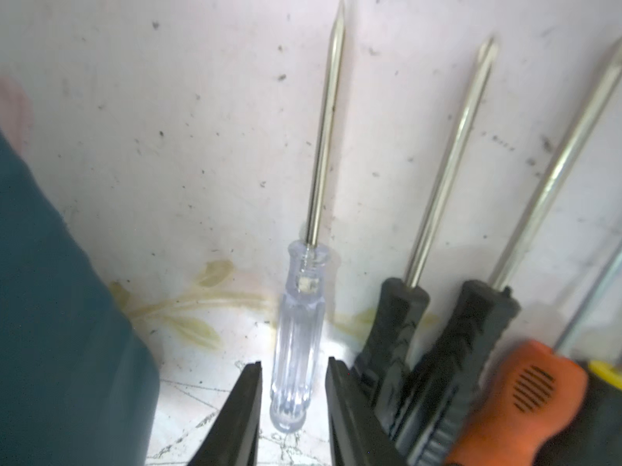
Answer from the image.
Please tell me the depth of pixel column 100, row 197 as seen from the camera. Its depth is about 10.7 cm.
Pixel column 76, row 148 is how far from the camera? Around 10.3 cm.
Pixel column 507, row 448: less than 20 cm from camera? yes
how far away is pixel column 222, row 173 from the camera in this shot I'd estimate 9.7 cm.
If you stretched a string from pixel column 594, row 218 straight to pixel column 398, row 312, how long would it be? 6.4 cm or so.
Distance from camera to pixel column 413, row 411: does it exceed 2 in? yes
